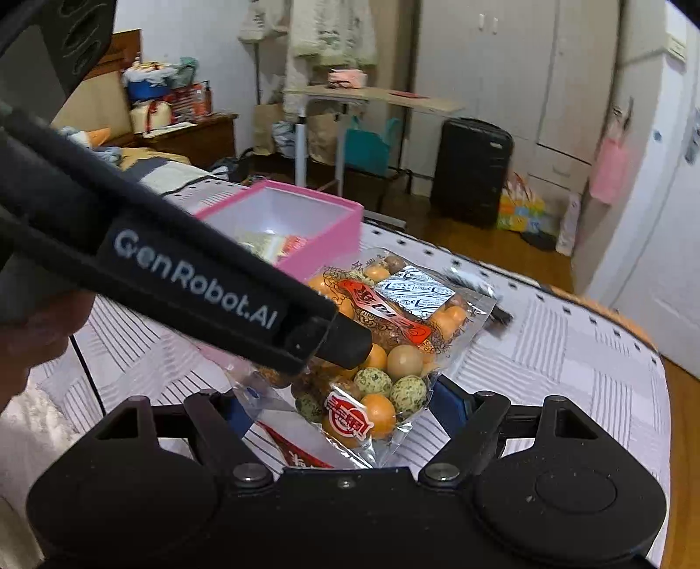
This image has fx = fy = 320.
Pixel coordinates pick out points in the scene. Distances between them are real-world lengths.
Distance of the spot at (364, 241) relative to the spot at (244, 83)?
I get 1.7 m.
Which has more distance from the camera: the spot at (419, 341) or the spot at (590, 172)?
The spot at (590, 172) lies farther out.
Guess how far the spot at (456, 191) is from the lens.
Roughly 1.5 m.
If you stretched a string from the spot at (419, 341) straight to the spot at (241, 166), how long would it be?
Somewhere around 1.4 m.
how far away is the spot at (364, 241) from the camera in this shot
Close to 0.6 m.
